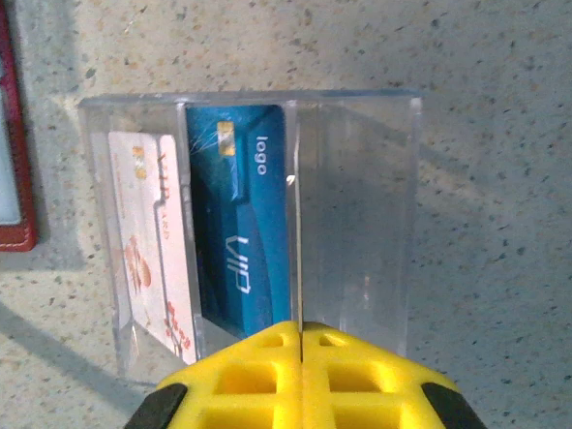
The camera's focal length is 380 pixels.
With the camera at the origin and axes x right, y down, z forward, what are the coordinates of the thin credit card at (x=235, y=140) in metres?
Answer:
[-0.018, -0.017, 0.109]
